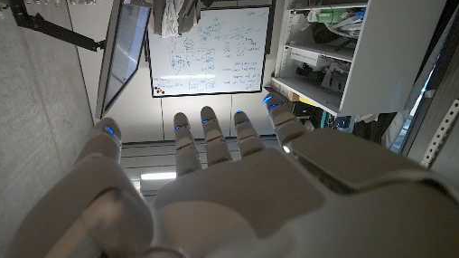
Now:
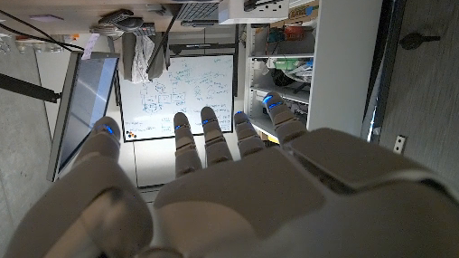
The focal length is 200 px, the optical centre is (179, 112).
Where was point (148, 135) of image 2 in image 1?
[176, 91]
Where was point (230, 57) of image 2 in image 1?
[266, 10]
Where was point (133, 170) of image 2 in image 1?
[159, 125]
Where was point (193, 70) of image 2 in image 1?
[224, 24]
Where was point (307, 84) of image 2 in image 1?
[353, 40]
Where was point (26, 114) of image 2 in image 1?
[64, 67]
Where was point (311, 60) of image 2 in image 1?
[362, 10]
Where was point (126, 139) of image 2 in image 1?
[154, 95]
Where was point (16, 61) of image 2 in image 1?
[51, 14]
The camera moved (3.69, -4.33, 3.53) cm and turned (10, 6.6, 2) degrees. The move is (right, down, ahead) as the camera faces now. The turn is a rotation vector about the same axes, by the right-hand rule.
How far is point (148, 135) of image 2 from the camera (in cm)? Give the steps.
Match in image 1: (176, 91)
Lens distortion: small
With the camera's turn undone = (176, 91) rotated by (-10, -6.6, -2) degrees = (153, 127)
Shift in y = 127 − 135 = -8 px, too small to triangulate
Depth by eye ≈ 212.5 cm
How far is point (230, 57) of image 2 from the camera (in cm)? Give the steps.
Match in image 1: (266, 10)
Lens distortion: small, but non-square pixels can throw off triangulation
Depth by eye ≈ 202.8 cm
